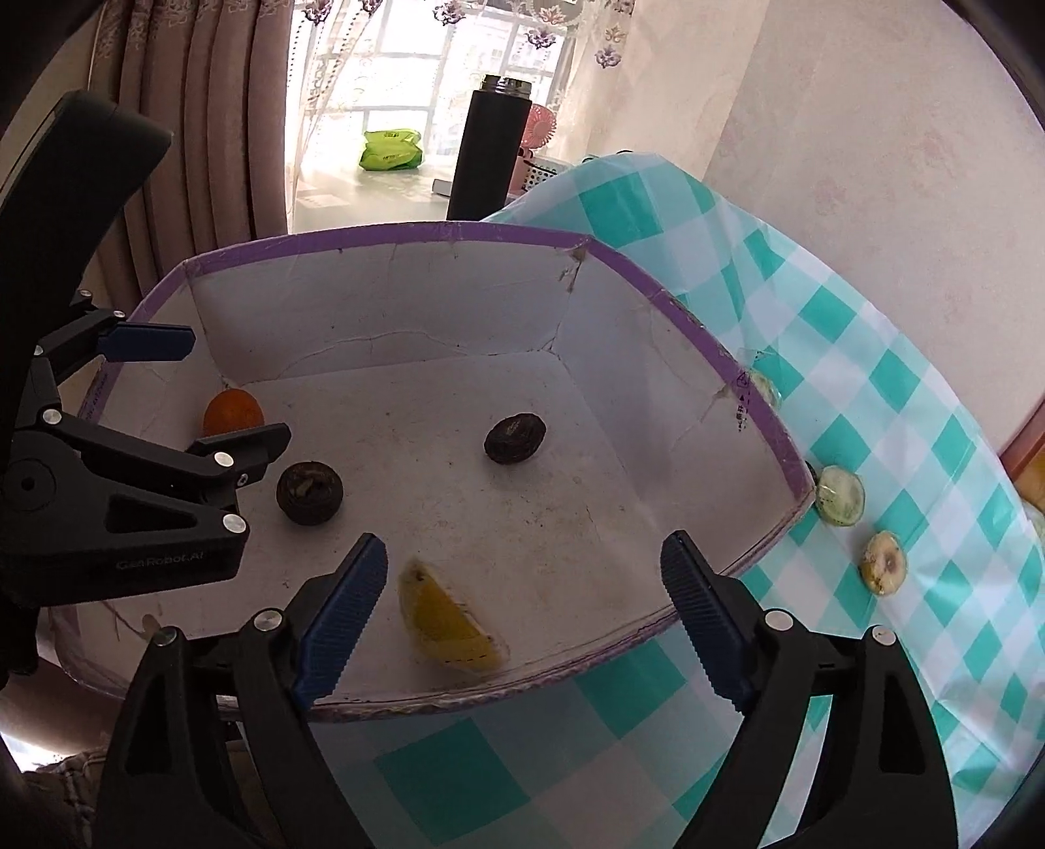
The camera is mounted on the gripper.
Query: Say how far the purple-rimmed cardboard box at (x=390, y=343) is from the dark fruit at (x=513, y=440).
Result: 0.130 m
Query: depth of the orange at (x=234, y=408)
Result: 0.205 m
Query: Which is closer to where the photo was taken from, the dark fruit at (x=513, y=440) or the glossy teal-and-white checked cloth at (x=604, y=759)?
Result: The glossy teal-and-white checked cloth
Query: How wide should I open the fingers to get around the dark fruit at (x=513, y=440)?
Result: 0.042 m
